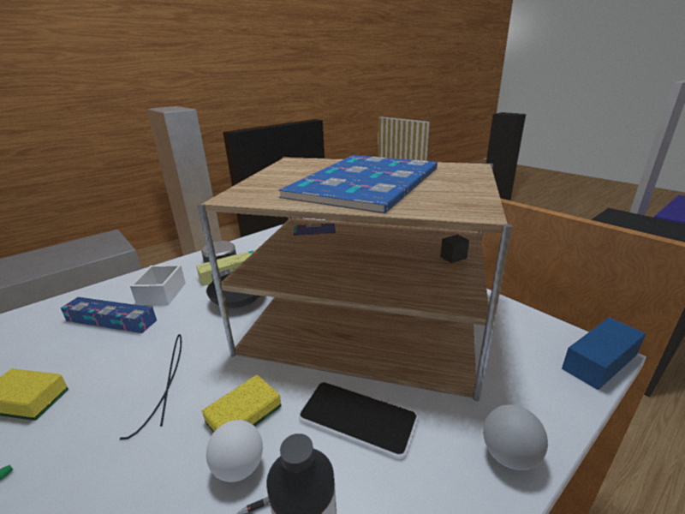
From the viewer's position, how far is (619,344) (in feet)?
1.91

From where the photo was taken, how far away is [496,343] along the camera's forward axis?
663 millimetres

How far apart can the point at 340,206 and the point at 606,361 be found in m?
0.45

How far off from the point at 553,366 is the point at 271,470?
1.581ft

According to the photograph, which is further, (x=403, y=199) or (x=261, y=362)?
(x=261, y=362)

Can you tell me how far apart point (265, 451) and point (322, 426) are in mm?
79

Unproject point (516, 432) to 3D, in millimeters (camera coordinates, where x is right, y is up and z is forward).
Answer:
(199, -200, 430)

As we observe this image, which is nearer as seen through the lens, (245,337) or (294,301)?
(245,337)

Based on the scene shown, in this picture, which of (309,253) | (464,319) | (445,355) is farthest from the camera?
(309,253)

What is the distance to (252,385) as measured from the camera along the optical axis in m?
0.56

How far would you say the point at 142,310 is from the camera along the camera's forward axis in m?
0.73

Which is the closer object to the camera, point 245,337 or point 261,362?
point 261,362

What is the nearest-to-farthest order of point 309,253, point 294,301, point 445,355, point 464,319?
1. point 464,319
2. point 445,355
3. point 309,253
4. point 294,301

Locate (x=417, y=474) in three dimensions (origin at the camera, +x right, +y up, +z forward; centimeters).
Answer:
(9.1, -26.4, 45.8)

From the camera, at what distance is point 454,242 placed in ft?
2.05

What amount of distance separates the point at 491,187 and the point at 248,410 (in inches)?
18.69

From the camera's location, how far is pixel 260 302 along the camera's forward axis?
31.50 inches

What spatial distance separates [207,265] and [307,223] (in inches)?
10.63

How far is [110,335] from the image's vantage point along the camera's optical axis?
71.8 centimetres

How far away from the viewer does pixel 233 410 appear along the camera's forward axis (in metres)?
0.52

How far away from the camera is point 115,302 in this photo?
755 mm

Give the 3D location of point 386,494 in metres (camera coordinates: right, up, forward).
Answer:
(0.051, -0.276, 0.437)

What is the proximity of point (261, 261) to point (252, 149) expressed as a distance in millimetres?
1917
